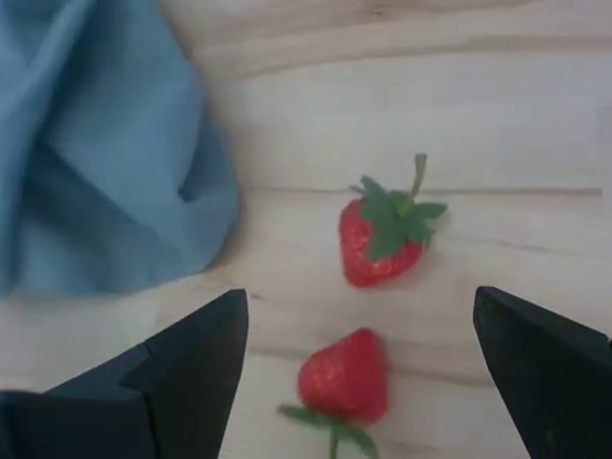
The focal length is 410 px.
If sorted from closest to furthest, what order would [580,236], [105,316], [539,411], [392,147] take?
[539,411]
[580,236]
[392,147]
[105,316]

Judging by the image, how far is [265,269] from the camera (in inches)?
7.21

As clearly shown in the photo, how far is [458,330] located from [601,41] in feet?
0.403

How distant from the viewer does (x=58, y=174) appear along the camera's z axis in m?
0.197

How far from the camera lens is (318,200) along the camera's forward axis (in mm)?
181

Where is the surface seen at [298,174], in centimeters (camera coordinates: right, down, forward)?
(-0.3, -2.5, 18.6)

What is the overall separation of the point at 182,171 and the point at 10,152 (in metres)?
0.070

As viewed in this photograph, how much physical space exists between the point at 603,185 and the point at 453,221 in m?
0.053

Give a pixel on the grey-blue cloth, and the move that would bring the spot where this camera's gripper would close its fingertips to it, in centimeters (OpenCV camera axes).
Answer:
(55,142), offset (-11.7, -5.5, 6.3)

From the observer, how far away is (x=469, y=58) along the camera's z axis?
169mm

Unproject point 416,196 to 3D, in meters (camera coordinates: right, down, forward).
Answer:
(0.045, -0.013, 0.166)

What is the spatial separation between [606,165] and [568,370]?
109 millimetres

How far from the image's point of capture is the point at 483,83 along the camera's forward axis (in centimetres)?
16.5

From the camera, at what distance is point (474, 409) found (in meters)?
0.144

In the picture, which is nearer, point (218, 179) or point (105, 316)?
point (218, 179)

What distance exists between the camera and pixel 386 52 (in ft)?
0.598

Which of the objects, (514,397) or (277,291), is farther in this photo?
(277,291)

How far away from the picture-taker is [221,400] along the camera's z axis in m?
0.086
